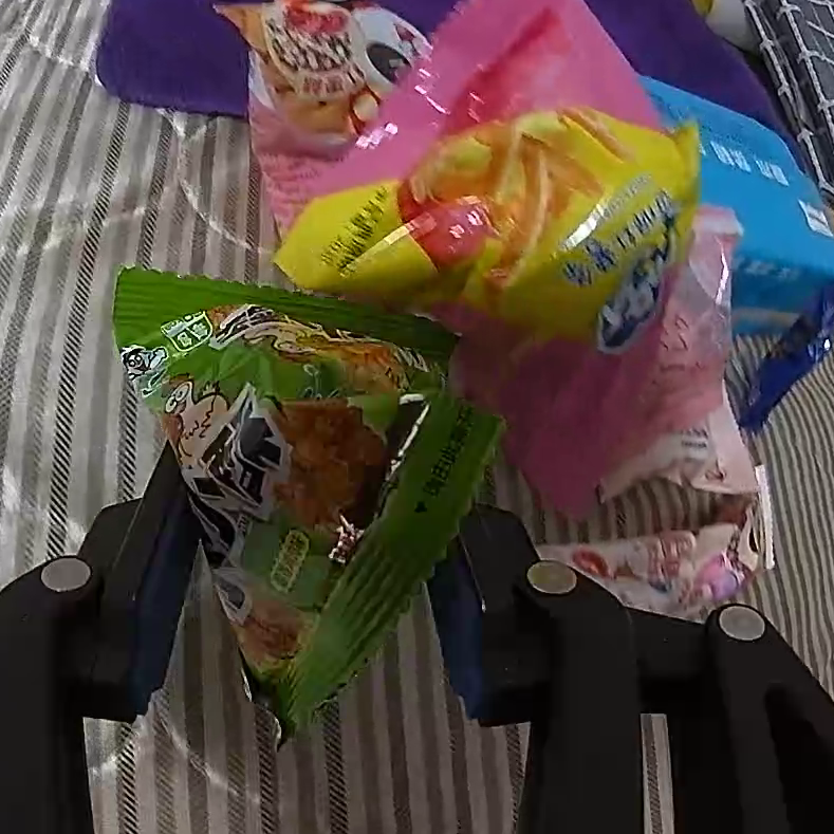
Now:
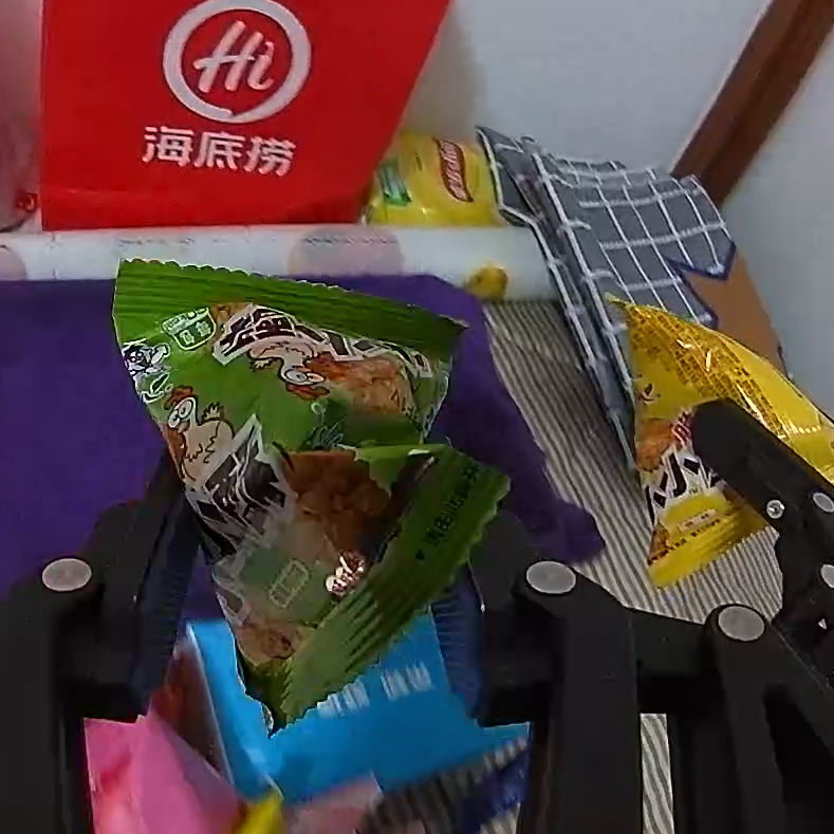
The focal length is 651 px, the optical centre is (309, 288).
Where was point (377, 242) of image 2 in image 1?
out of view
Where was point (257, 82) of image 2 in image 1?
out of view
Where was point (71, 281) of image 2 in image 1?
out of view
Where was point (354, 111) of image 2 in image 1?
out of view
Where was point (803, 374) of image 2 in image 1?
out of view
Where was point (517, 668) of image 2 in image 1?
on the gripper
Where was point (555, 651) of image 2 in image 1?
on the gripper
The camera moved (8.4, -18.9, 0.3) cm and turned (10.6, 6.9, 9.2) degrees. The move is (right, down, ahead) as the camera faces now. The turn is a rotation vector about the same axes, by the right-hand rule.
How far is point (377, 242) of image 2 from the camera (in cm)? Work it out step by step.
In image 1: out of view, so can't triangulate
Estimated depth ≈ 44.4 cm
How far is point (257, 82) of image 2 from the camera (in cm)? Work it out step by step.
In image 1: out of view, so can't triangulate
Estimated depth ≈ 37.6 cm
